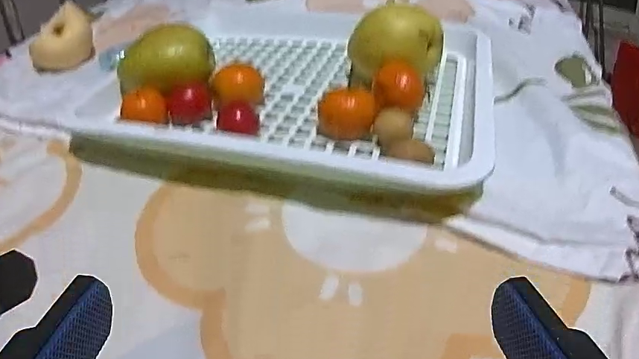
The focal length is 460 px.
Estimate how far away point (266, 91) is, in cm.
37.8
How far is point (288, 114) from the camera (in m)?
0.343
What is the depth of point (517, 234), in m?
0.234
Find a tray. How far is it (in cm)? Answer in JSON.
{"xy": [299, 52], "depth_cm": 44.3}
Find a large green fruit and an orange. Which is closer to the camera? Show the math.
Large green fruit: pixel (170, 55), depth ~ 33.5 cm
Orange: pixel (344, 109), depth ~ 29.4 cm
Depths: 29.4 < 33.5
Answer: orange
